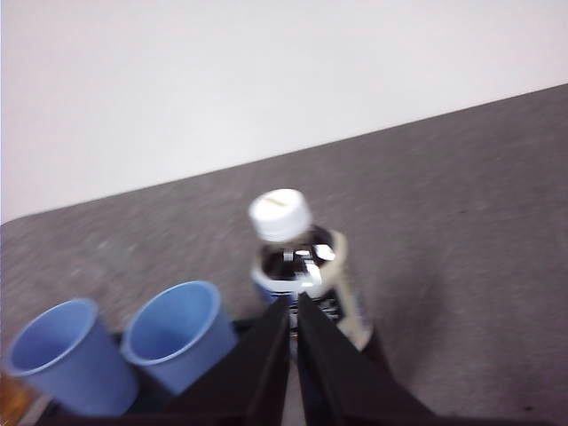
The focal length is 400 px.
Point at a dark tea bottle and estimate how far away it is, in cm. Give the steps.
Position in the image: (305, 272)
Edge pixels: (257, 286), (345, 262)
Size in the image = sqrt((345 - 257)^2 + (286 - 262)^2) = 91 px
Physical size: about 5.5 cm
Distance = focal length * physical size / size in the image = 400 * 5.5 / 91 = 24.2 cm
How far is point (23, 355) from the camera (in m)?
0.367
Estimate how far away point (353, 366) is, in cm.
8.0
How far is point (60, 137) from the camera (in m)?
0.829
